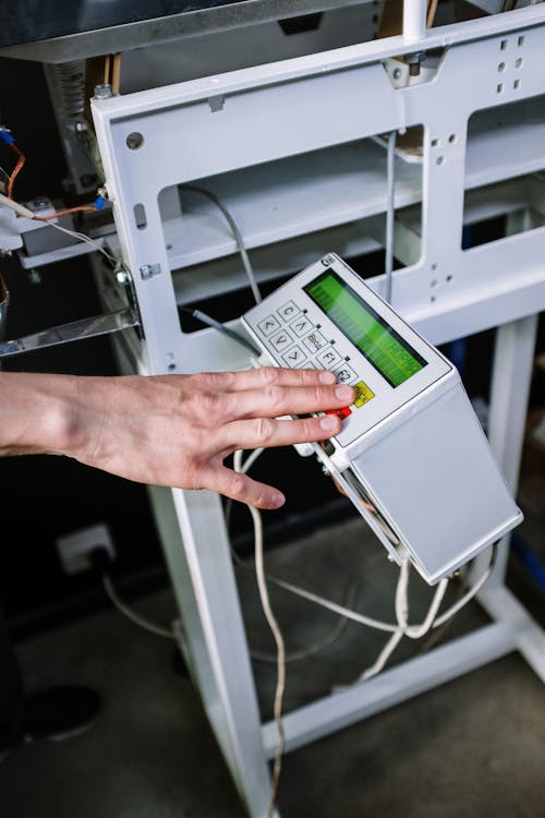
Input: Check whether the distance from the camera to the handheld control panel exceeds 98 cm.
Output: No
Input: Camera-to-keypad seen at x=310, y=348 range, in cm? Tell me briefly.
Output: Around 81.7 cm.
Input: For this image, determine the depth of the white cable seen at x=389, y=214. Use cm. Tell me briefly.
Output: Estimated at 84.5 cm.
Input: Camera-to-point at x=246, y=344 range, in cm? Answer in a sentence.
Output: It's 86.3 cm away.
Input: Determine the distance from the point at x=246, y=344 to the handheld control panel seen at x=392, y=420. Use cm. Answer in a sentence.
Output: The distance is about 14.7 cm.
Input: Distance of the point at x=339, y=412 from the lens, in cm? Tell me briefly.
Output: Looks like 77.3 cm.
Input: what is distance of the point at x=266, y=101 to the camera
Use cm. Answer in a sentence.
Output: The camera is 76.9 cm from the point at x=266, y=101.
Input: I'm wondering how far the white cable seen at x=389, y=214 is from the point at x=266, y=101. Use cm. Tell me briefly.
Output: Close to 12.7 cm.
